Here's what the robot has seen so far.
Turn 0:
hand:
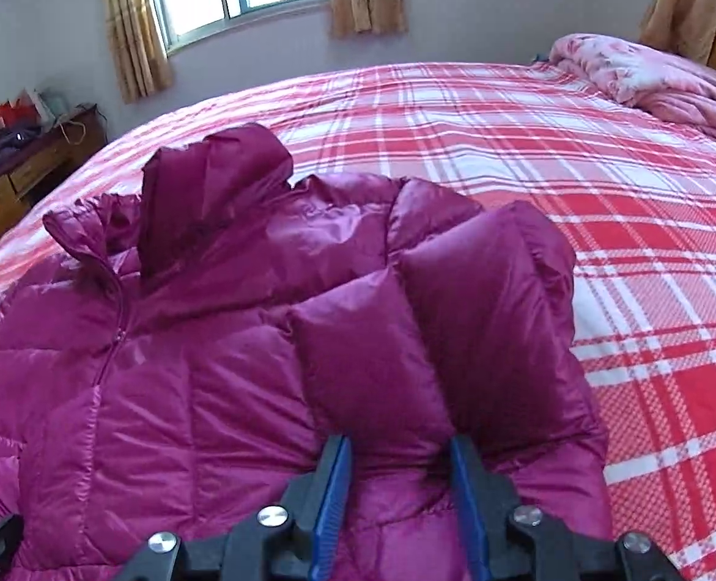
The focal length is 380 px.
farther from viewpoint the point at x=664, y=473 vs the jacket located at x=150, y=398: the jacket located at x=150, y=398
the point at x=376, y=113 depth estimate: 459 mm
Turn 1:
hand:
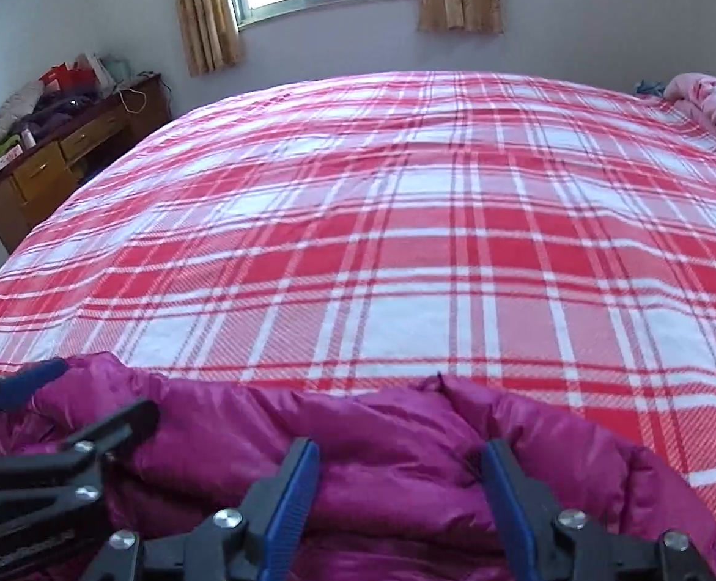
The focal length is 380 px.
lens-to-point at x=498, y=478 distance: 88 mm
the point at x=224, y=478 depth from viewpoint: 111 mm
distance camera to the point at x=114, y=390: 145 mm
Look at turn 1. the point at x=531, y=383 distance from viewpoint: 155 mm
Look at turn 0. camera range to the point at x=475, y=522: 67 mm
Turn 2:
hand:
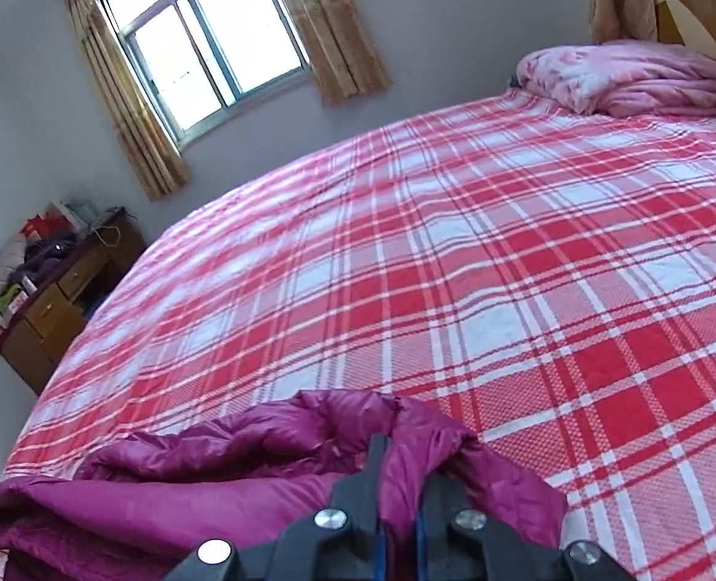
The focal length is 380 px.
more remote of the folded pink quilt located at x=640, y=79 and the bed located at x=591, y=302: the folded pink quilt
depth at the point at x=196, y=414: 323 mm
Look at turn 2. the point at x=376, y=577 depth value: 59 mm
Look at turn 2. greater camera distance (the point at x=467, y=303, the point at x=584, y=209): the point at x=584, y=209
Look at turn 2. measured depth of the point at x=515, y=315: 257 mm
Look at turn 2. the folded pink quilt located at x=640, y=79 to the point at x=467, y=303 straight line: 693 mm
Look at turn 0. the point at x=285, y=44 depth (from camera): 1589 mm
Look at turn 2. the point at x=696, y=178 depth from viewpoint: 299 mm
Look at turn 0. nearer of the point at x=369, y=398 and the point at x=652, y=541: the point at x=652, y=541
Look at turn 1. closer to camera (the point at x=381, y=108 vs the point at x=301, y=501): the point at x=301, y=501
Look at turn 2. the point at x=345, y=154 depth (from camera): 978 mm
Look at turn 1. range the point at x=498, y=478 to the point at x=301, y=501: 55 mm
